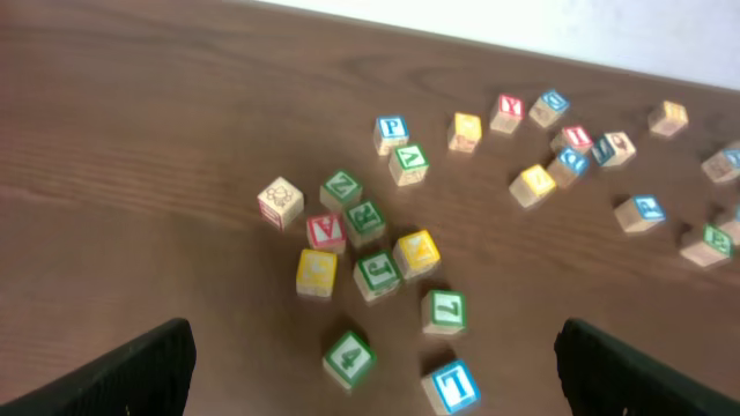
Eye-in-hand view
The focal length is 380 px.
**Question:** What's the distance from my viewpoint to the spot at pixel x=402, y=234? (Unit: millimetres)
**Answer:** 374 millimeters.

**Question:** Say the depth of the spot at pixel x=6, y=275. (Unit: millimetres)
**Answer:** 303 millimeters.

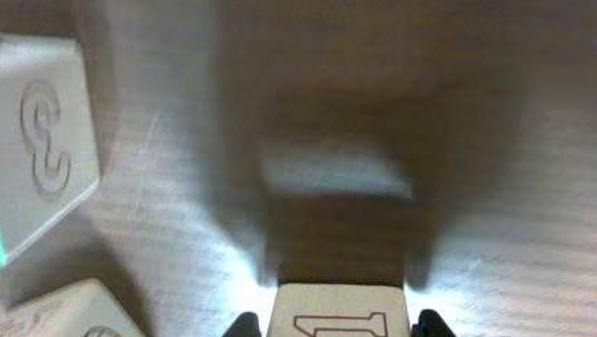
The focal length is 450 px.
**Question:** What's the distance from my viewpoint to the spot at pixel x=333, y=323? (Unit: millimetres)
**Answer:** 87 millimeters.

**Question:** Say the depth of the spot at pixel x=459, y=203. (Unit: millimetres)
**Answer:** 92 millimeters.

